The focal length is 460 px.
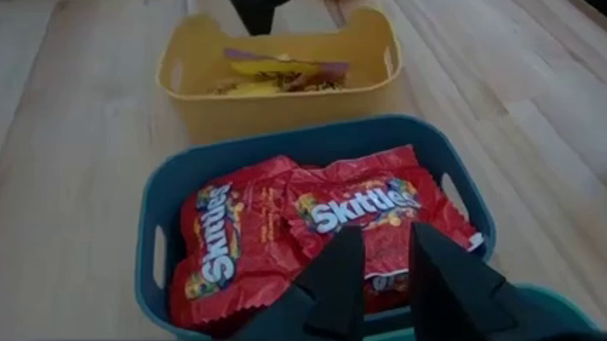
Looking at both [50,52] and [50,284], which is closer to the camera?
[50,284]

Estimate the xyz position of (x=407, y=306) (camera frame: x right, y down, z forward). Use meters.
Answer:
(0.046, 0.060, 0.204)

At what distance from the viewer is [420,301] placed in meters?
0.09

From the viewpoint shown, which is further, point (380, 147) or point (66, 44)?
point (66, 44)

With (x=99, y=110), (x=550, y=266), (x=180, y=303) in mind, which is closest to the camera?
(x=180, y=303)

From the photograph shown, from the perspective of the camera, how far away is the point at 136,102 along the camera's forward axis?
37.5 centimetres

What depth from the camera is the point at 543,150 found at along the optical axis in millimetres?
309

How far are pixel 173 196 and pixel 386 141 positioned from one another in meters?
0.12

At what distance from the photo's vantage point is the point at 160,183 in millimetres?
237

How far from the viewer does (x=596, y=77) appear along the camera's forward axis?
0.36 meters

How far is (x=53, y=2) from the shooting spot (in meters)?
0.50

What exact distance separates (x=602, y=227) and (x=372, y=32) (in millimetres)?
192

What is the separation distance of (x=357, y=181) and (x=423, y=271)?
14.2 centimetres

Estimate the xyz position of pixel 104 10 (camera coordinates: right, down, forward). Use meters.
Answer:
(-0.202, -0.163, 0.483)

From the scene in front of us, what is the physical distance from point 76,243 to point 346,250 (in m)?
0.24

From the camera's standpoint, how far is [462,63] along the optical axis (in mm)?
384

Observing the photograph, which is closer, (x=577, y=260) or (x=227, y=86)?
(x=577, y=260)

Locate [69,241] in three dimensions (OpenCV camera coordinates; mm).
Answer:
(-140, 43, 287)

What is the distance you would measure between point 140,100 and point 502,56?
30.1 cm

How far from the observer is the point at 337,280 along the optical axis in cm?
7.6

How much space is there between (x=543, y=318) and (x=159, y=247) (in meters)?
0.19

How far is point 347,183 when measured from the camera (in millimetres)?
226

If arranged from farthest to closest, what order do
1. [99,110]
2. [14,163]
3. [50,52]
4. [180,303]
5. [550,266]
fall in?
[50,52], [99,110], [14,163], [550,266], [180,303]
